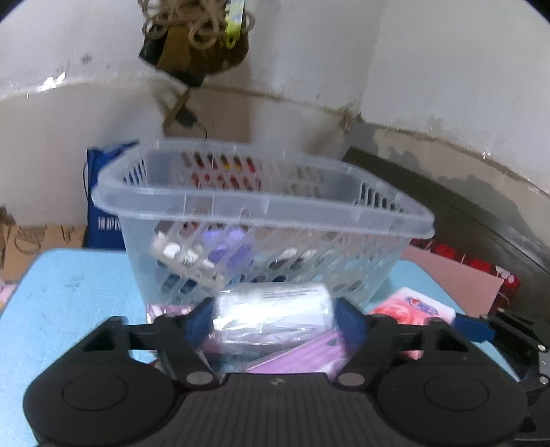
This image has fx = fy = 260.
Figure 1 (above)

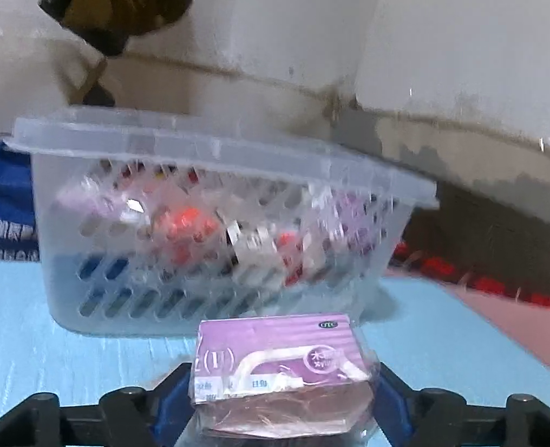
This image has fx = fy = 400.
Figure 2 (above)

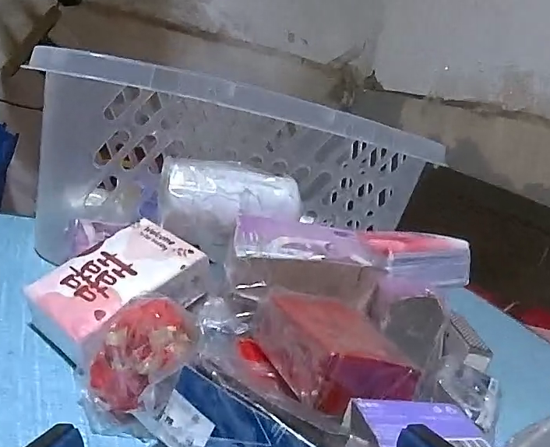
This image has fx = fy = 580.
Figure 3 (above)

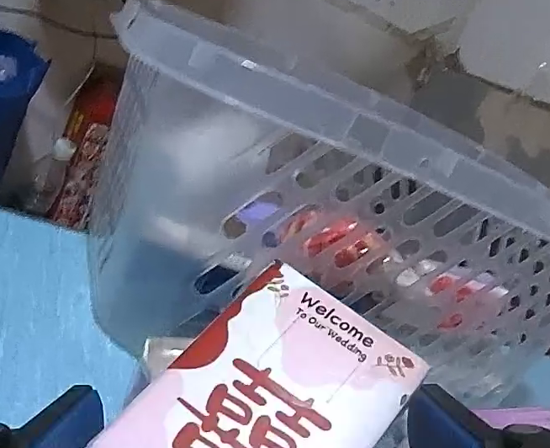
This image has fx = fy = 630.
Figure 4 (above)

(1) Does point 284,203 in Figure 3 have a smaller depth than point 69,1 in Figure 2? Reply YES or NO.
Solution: YES
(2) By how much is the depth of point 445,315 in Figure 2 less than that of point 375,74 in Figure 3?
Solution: 111.4 cm
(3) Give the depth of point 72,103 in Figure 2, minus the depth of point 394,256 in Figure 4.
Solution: 50.6 cm
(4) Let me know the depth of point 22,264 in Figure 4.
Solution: 27.8 cm
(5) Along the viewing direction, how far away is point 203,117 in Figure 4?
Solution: 21.2 cm
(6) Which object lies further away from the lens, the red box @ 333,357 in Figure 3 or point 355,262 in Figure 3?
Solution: point 355,262 in Figure 3
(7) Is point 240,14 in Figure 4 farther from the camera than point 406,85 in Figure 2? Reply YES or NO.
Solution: NO
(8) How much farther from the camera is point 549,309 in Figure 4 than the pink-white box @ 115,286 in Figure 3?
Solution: 6.8 cm
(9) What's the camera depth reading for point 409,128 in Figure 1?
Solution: 94.6 cm
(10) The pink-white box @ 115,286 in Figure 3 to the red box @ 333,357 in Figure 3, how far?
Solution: 10.1 cm
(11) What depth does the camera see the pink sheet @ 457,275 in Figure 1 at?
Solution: 65.8 cm
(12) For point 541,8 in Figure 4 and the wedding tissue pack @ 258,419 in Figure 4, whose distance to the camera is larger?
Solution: point 541,8 in Figure 4
